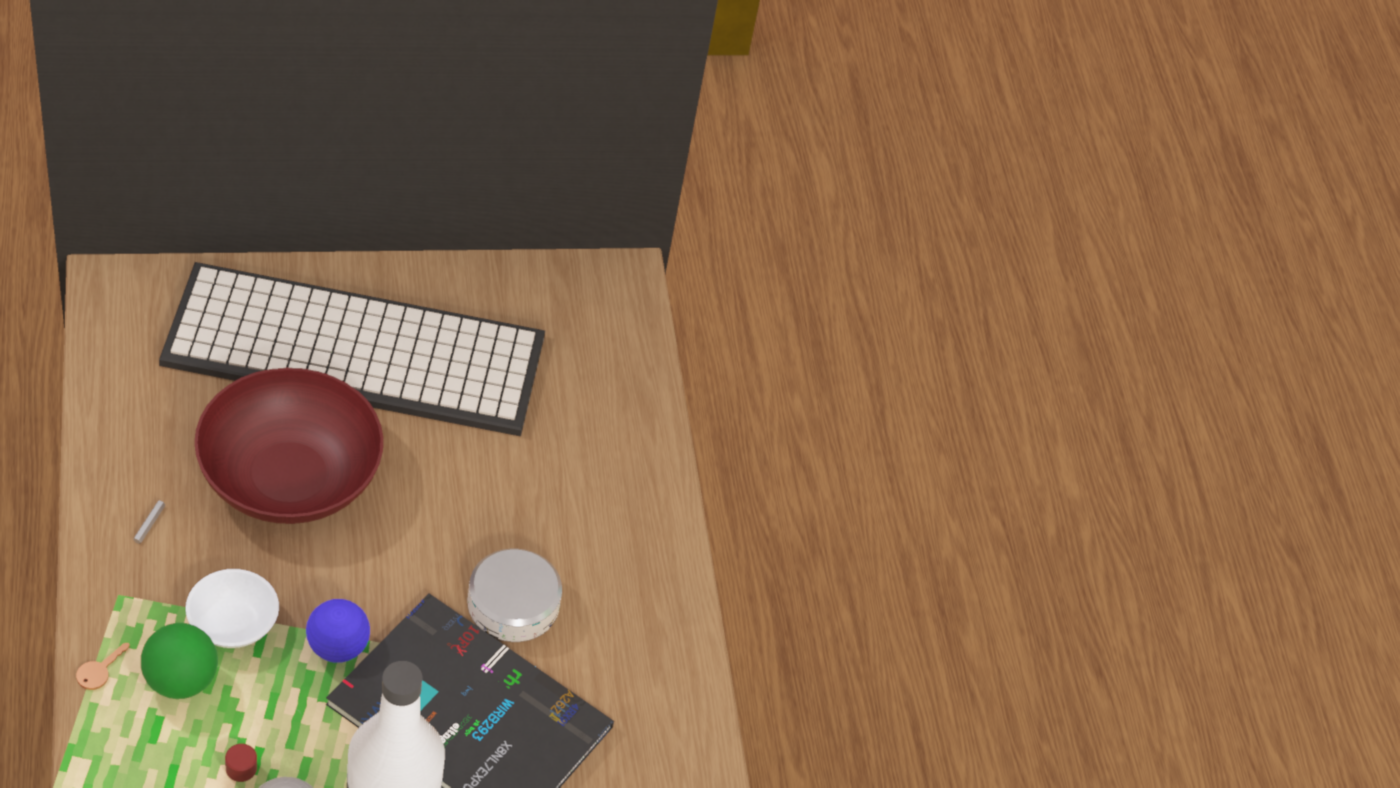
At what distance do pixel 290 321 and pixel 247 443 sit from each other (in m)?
0.149

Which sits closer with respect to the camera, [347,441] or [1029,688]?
[347,441]

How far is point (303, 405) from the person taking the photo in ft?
7.661

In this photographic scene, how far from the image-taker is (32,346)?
3.258 meters

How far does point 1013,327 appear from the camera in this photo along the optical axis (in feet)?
11.547

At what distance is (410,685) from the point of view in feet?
6.026

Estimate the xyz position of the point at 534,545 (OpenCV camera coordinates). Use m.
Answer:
(-0.156, 0.143, 2.297)

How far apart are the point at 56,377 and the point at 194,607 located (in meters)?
1.143

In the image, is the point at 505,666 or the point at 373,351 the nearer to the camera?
the point at 505,666

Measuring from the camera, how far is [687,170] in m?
3.625

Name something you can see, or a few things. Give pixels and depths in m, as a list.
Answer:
- ball (338, 630): 2.148 m
- bowl (233, 607): 2.204 m

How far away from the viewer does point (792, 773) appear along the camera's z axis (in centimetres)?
301.2

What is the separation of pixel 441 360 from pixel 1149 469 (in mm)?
1335

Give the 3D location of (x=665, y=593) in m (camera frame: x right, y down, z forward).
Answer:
(-0.032, 0.187, 2.283)

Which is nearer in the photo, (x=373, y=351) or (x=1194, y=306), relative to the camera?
(x=373, y=351)

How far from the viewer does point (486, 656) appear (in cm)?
219.9

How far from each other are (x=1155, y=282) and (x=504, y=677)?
1.713 metres

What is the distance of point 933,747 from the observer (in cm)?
306.3
